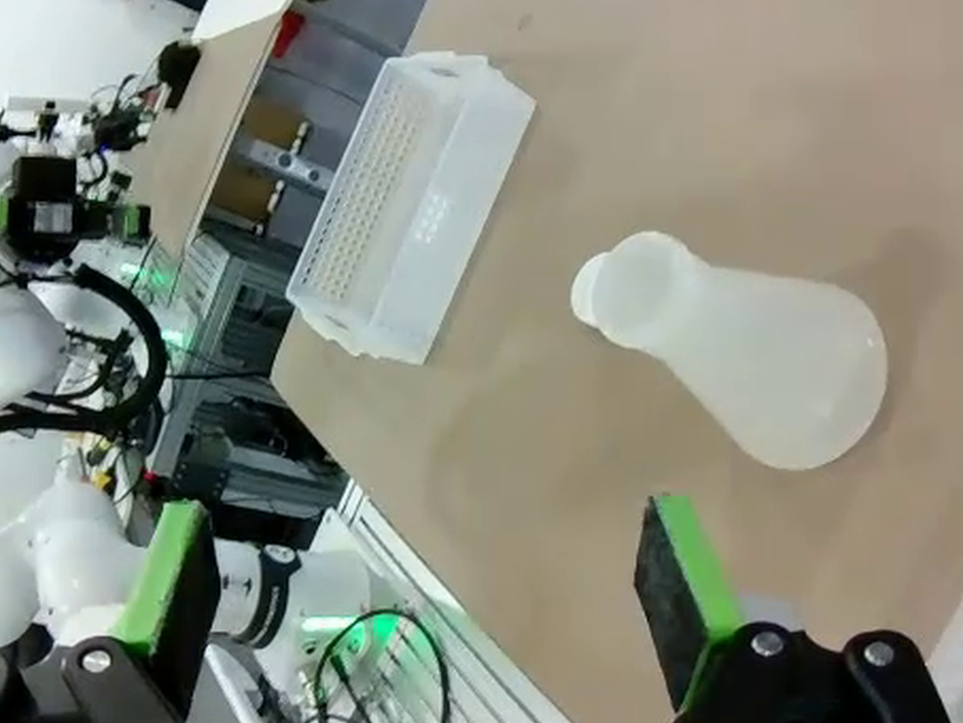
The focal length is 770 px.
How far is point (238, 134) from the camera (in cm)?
175.6
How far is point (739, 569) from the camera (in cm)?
38.8
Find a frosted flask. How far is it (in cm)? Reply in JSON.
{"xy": [777, 355], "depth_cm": 30.7}
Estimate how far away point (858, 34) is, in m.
0.415
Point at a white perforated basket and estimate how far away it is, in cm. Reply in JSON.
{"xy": [406, 153], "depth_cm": 84.7}
